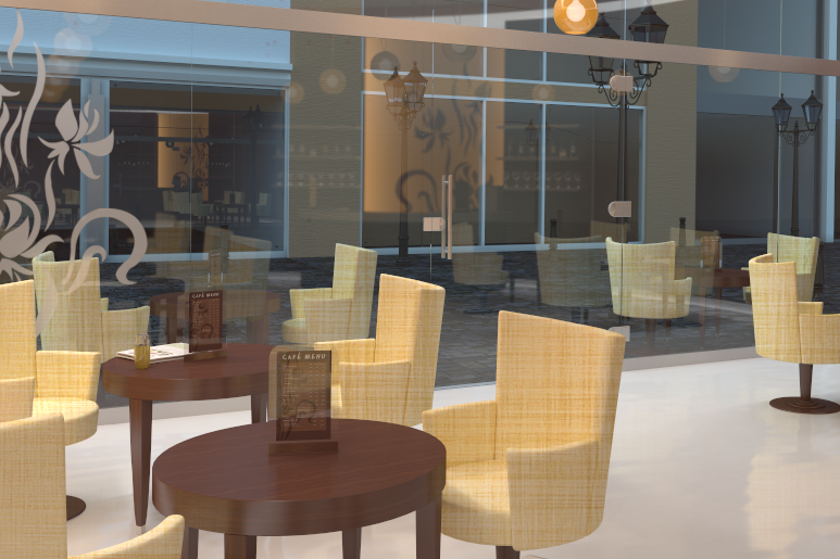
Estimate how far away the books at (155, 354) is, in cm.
455.0
